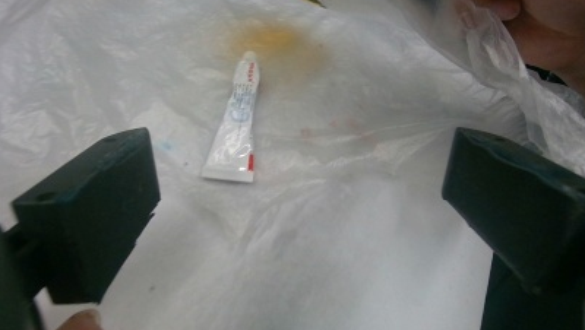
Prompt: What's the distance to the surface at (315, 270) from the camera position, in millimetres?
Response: 183 millimetres or so.

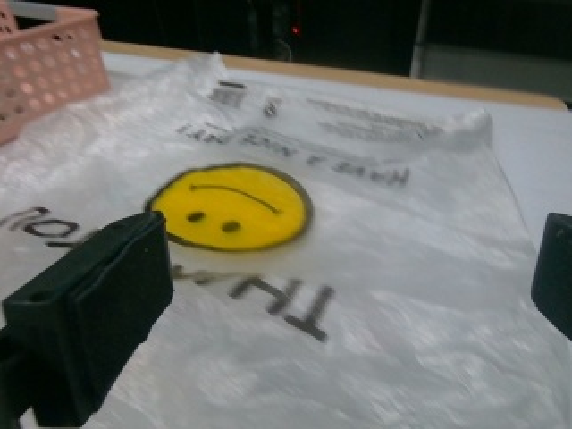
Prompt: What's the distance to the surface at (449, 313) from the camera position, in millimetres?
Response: 193 millimetres or so.

